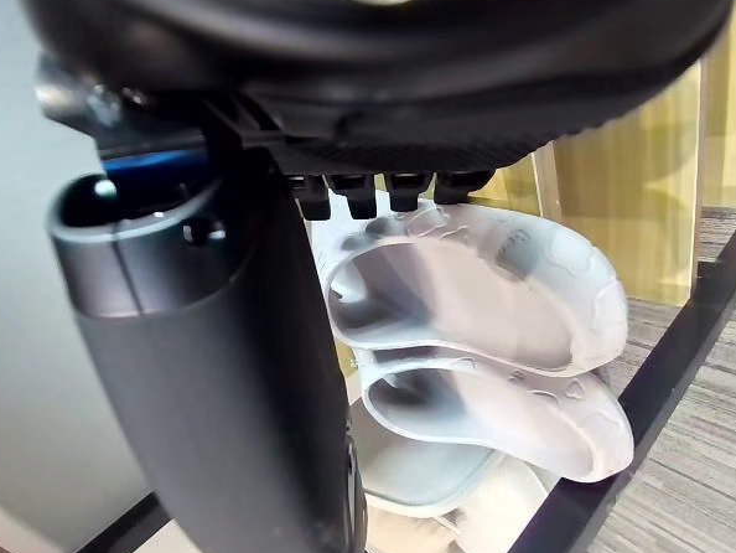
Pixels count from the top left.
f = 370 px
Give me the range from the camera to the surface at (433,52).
4.4 cm
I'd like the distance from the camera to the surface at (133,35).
4.5 cm
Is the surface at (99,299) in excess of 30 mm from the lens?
yes
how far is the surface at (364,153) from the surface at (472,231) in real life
6.7 cm
